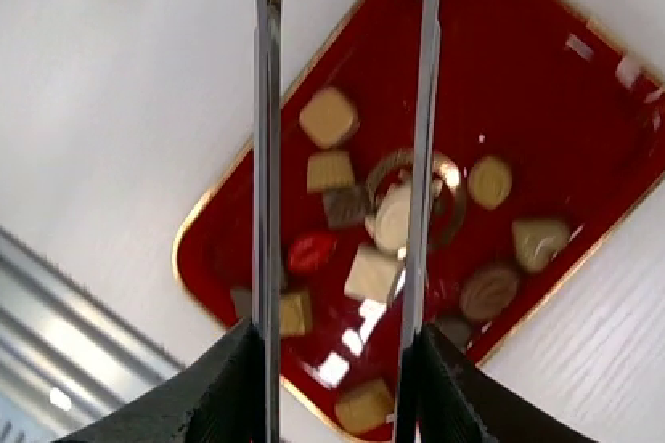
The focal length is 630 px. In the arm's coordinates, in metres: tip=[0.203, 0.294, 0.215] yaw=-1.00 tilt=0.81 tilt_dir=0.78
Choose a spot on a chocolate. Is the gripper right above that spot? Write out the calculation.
Chocolate: pixel (371, 275)
Where the gripper would land: (417, 261)
Offset right in the picture ~ -0.023 m
Offset up in the picture ~ -0.007 m
Picture right, in the arm's axes = (cos(yaw), sin(yaw)) = (cos(-1.00), sin(-1.00)) = (0.540, -0.841)
Picture up, in the arm's axes = (-sin(yaw), cos(yaw)) = (0.841, 0.540)
Move = offset right * picture right + offset up * picture up = -0.023 * (0.540, -0.841) + (-0.007) * (0.841, 0.540) = (-0.018, 0.016) m
New position = tip + move = (0.203, 0.294) + (-0.018, 0.016) = (0.185, 0.310) m
Distance to move = sqrt((-0.018)**2 + 0.016**2) = 0.024 m
Lined up (within 0.02 m)? 0.024 >= 0.02, so no
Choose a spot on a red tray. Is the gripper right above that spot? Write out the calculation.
Red tray: pixel (561, 89)
Where the gripper would land: (417, 261)
Offset right in the picture ~ 0.070 m
Offset up in the picture ~ 0.087 m
Picture right, in the arm's axes = (cos(yaw), sin(yaw)) = (cos(-1.00), sin(-1.00)) = (0.540, -0.841)
Picture up, in the arm's axes = (-sin(yaw), cos(yaw)) = (0.841, 0.540)
Move = offset right * picture right + offset up * picture up = 0.070 * (0.540, -0.841) + 0.087 * (0.841, 0.540) = (0.111, -0.012) m
New position = tip + move = (0.203, 0.294) + (0.111, -0.012) = (0.314, 0.282) m
Distance to move = sqrt(0.111**2 + (-0.012)**2) = 0.112 m
Lined up (within 0.02 m)? 0.112 >= 0.02, so no
